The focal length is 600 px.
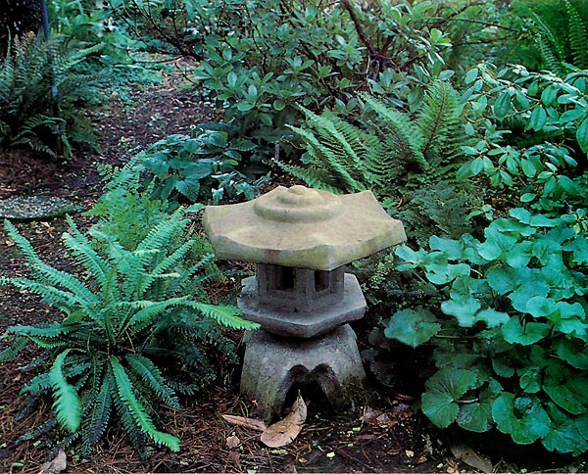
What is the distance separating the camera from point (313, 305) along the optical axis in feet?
7.55

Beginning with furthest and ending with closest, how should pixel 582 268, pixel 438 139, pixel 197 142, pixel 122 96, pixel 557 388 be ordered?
pixel 122 96, pixel 197 142, pixel 438 139, pixel 582 268, pixel 557 388

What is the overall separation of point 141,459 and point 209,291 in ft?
3.41

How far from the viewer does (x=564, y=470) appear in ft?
6.66

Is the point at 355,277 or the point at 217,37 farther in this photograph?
the point at 217,37

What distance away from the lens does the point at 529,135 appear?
12.5 ft

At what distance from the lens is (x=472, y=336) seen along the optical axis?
2277mm

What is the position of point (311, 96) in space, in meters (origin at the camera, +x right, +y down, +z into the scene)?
(0.12, -0.95, 4.07)

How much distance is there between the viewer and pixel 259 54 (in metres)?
4.37

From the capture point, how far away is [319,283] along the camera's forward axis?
238cm

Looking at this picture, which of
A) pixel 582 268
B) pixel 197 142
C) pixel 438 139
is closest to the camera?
pixel 582 268

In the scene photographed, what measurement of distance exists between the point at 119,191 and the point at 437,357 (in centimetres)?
175

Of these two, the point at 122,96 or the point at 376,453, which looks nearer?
the point at 376,453

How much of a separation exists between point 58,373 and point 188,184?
196cm

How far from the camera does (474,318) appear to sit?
2074 mm

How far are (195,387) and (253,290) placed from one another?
1.49 ft

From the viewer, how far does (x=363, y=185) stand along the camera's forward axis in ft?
10.9

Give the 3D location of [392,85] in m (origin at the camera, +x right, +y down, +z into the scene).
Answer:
(0.64, -0.98, 3.91)

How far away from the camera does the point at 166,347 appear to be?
238cm

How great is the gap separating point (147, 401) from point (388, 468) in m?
0.88

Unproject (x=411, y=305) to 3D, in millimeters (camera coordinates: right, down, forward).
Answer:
(519, 302, 2666)

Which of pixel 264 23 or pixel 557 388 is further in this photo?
pixel 264 23

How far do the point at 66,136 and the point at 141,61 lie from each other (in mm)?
2726
